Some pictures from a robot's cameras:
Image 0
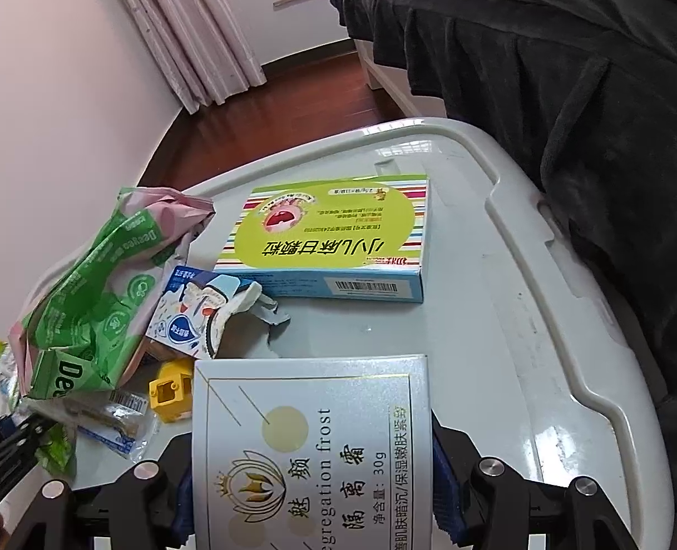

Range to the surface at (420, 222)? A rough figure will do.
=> Relative to the camera, the surface at (420, 222) sits at a depth of 0.20 m.
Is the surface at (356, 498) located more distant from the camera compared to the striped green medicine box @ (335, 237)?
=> Nope.
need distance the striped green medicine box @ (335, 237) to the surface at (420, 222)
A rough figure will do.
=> The 3D distance between the striped green medicine box @ (335, 237) and the surface at (420, 222) comes to 0.05 m.
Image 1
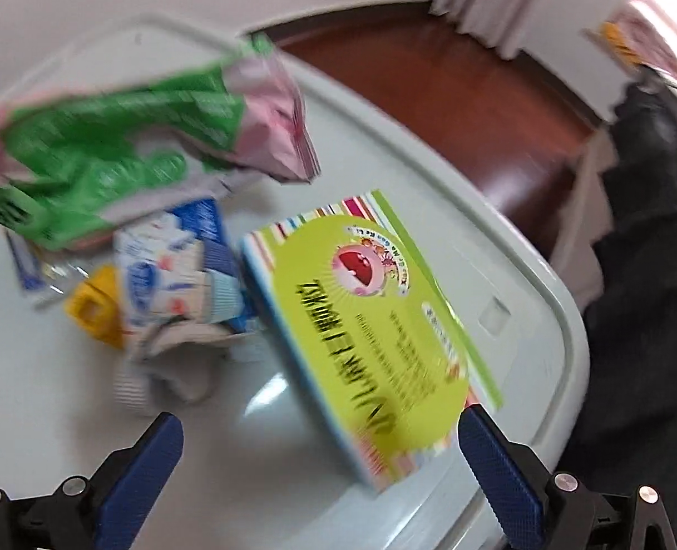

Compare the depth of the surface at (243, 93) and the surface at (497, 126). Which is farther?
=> Comparing how far the surface at (243, 93) and the surface at (497, 126) are from the camera, the farther is the surface at (497, 126).
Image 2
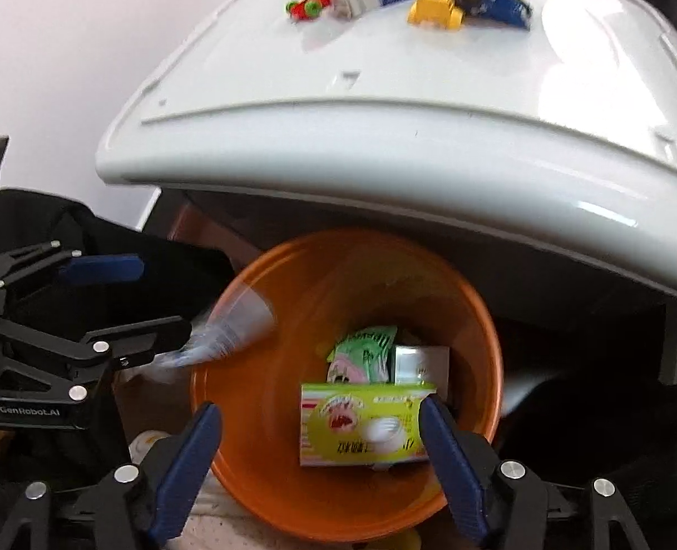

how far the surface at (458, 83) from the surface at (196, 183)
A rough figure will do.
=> The straight-line distance between the surface at (458, 83) and the surface at (196, 183) is 0.21 m.
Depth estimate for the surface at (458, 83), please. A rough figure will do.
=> From the lens, the surface at (458, 83) is about 0.20 m away.
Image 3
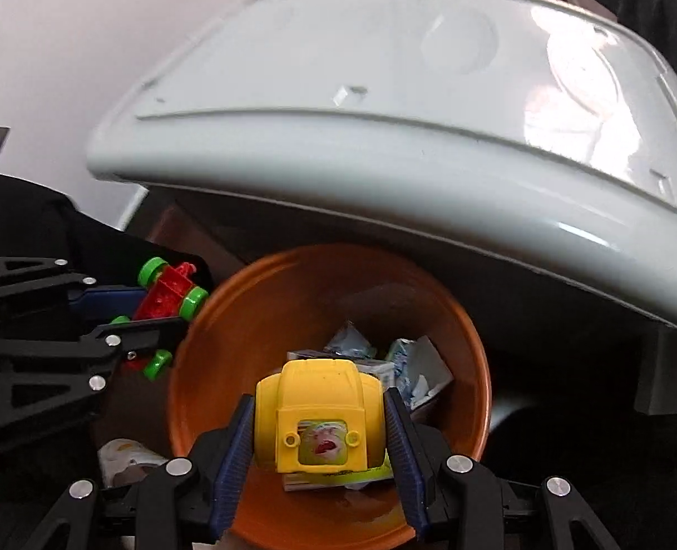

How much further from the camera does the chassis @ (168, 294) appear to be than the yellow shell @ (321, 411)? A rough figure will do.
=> Behind the yellow shell @ (321, 411), at a greater camera distance, sits the chassis @ (168, 294), by 0.08 m.
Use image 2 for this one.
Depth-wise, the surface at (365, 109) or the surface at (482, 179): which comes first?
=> Checking the surface at (365, 109) against the surface at (482, 179), the one with less depth is the surface at (482, 179).
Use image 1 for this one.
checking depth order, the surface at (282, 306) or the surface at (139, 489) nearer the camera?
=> Measured from the camera, the closer of the surface at (282, 306) and the surface at (139, 489) is the surface at (139, 489).
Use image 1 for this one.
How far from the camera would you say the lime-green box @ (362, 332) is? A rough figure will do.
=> Along the camera's viewing axis, the lime-green box @ (362, 332) is 0.15 m out.
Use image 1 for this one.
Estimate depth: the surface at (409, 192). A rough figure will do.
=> The surface at (409, 192) is at a depth of 0.24 m.
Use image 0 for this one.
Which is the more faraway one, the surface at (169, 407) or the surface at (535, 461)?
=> In terms of distance to the camera, between the surface at (169, 407) and the surface at (535, 461) the larger belongs to the surface at (169, 407).
